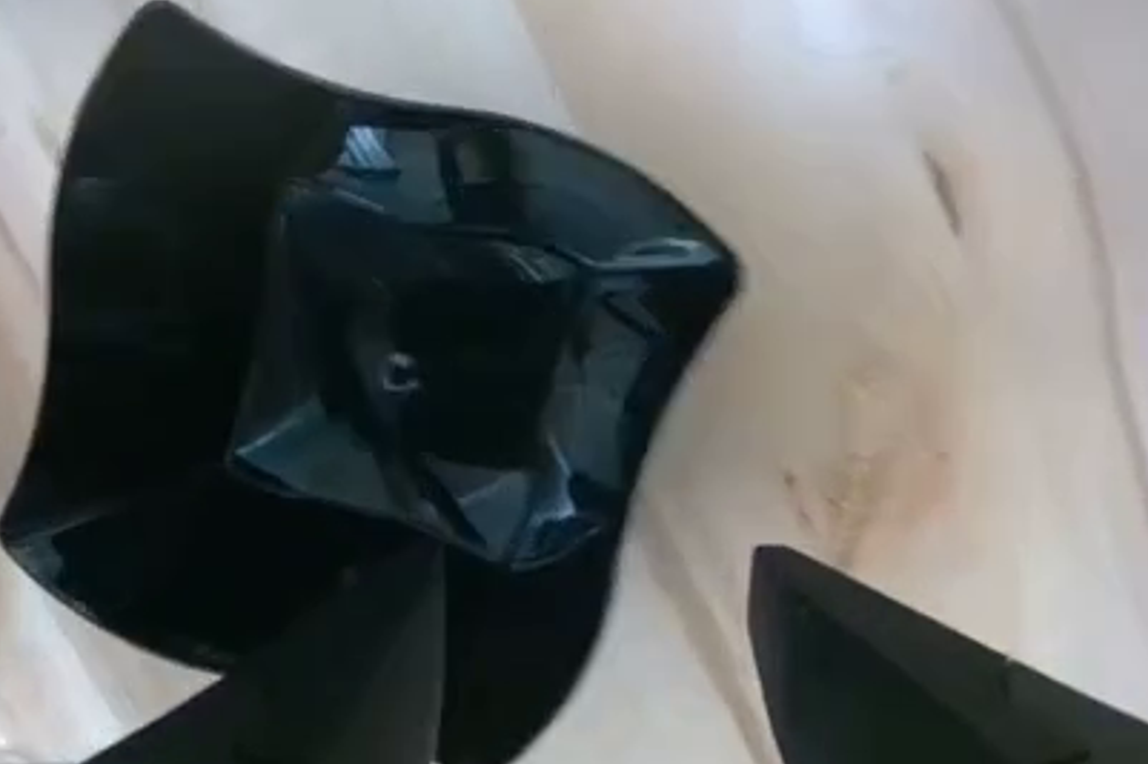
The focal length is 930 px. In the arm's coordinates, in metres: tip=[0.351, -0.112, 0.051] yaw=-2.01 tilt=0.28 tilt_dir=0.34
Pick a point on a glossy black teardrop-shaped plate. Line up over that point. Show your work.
Glossy black teardrop-shaped plate: at (390, 299)
Where the gripper would land: (615, 534)
Offset right in the image ≈ -0.030 m
Offset up in the image ≈ 0.032 m
Image right, in the arm's axes = (cos(yaw), sin(yaw)) = (cos(-2.01), sin(-2.01)) = (-0.425, -0.905)
Image up, in the arm's axes = (-sin(yaw), cos(yaw)) = (0.905, -0.425)
Move = offset right · image right + offset up · image up = -0.030 · (-0.425, -0.905) + 0.032 · (0.905, -0.425) = (0.042, 0.014) m
Goal = tip + move = (0.351, -0.112) + (0.042, 0.014) = (0.393, -0.098) m
Length of the move = √(0.042² + 0.014²) = 0.044 m
Lined up to begin with (within 0.02 m)? 0.044 ≥ 0.02, so no
